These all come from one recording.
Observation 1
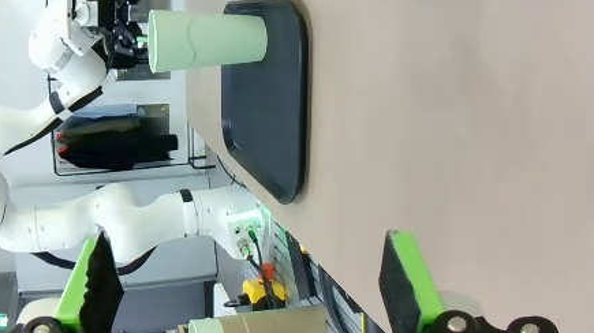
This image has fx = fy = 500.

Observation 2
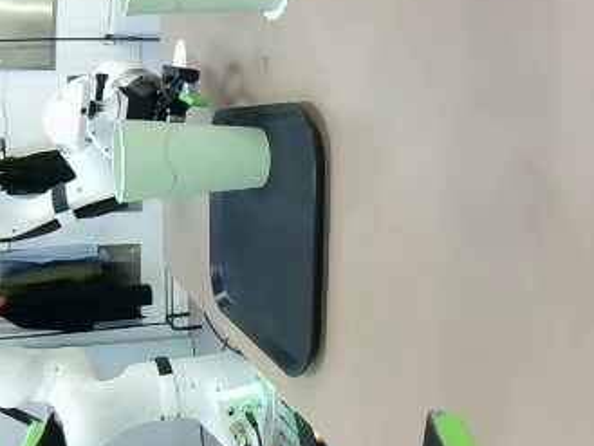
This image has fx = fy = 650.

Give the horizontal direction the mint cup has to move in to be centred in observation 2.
right

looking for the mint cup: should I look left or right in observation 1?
left

